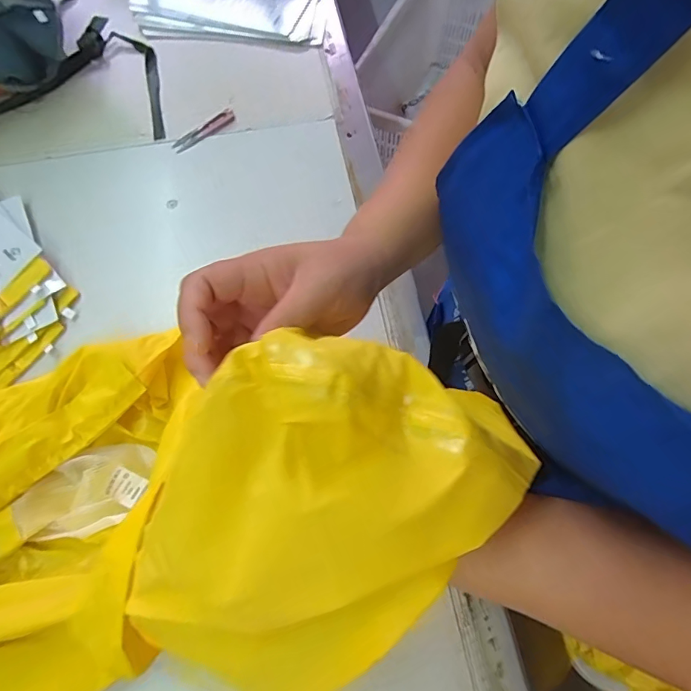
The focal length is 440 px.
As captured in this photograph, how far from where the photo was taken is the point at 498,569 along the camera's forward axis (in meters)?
0.239

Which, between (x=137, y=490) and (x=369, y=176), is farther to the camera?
(x=369, y=176)

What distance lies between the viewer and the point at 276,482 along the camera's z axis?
0.196 meters

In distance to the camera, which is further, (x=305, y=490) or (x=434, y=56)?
(x=434, y=56)

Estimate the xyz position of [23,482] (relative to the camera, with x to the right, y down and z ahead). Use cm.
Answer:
(-31.4, 13.4, 43.2)

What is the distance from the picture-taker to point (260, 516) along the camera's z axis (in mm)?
198

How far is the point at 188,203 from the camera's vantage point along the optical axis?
616mm

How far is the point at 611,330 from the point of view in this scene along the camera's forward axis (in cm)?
17.1

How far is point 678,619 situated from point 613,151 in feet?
0.748

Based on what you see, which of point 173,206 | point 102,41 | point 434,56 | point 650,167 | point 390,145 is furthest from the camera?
point 434,56

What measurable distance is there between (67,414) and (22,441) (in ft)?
0.148

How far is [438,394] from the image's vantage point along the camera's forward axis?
0.691 ft

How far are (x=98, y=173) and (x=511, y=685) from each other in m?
0.769

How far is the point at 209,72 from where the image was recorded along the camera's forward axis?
2.330ft

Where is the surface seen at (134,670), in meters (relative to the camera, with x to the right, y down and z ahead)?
(-0.152, 0.236, 0.321)

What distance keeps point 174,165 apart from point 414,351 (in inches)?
17.10

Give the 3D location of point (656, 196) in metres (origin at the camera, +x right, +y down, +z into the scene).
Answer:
(0.115, -0.056, 0.164)

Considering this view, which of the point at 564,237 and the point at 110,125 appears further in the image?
the point at 110,125

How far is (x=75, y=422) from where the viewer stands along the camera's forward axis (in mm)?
445

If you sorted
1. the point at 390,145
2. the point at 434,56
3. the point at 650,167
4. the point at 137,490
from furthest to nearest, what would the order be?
the point at 434,56 > the point at 390,145 > the point at 137,490 > the point at 650,167

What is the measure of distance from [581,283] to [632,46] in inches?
3.24

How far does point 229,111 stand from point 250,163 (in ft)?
0.330

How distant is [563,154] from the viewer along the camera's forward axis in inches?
7.00
